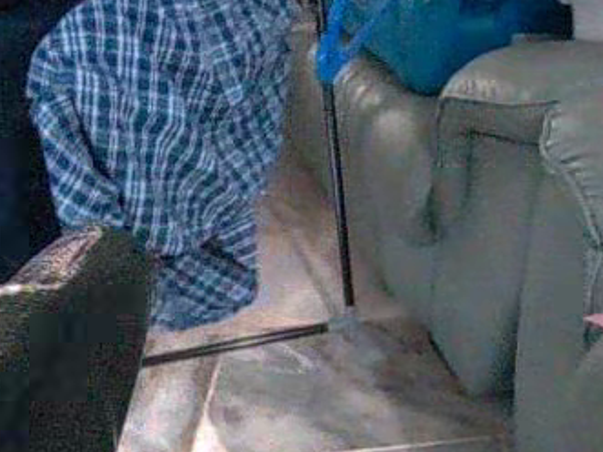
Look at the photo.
(1) I need to know: is pixel <567, 172> nearer the camera than pixel <192, 431> is? True or false?
Solution: true
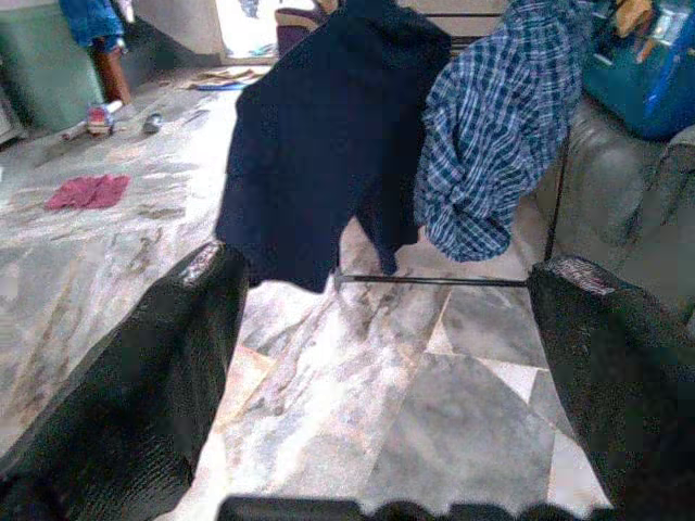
(2) I need to know: is pixel <459, 335> nearer the camera than pixel <328, 193> is? True or false?
Solution: false
